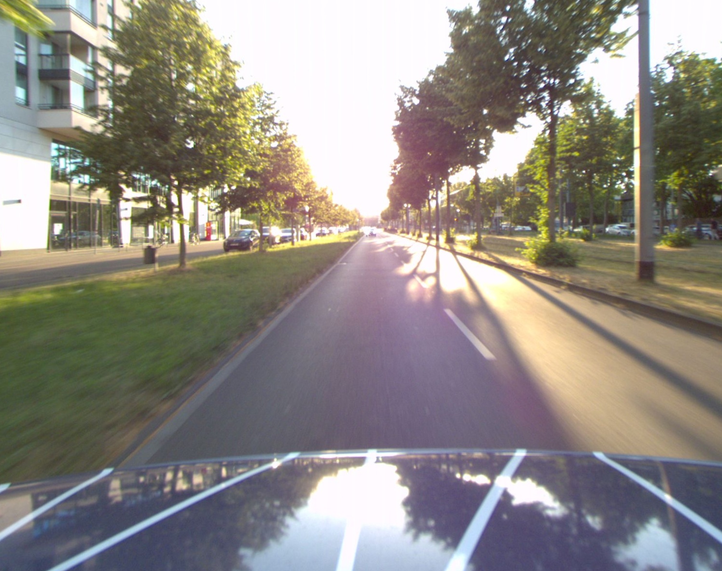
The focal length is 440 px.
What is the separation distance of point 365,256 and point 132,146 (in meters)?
13.6

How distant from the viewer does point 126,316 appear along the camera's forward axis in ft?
25.5

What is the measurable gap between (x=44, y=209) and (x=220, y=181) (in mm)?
19500

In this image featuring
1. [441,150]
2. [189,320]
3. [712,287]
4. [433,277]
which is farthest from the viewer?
[441,150]

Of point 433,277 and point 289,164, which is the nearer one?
point 433,277

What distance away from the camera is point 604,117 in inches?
1196

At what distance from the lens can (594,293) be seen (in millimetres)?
8954

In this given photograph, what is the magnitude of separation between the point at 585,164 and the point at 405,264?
64.5 ft

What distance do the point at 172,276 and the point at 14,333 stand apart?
7.23 m

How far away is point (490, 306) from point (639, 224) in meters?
3.65

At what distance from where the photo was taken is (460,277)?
13.7m

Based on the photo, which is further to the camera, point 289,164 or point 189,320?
point 289,164

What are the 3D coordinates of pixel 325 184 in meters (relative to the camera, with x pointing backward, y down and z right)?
(-43.10, -10.14, -3.54)

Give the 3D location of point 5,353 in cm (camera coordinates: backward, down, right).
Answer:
(-570, 80, -438)

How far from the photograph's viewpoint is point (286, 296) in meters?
9.93

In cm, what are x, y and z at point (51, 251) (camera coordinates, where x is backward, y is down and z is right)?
(-2685, -212, -1854)

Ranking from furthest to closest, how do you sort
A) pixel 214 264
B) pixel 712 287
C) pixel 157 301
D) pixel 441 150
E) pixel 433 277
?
pixel 441 150 → pixel 214 264 → pixel 433 277 → pixel 712 287 → pixel 157 301

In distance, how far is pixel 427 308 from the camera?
883 centimetres

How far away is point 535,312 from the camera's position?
799 centimetres

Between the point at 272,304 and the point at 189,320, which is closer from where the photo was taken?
the point at 189,320

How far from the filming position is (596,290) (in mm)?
9186

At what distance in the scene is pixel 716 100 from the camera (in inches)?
821

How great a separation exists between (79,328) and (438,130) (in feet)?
57.0
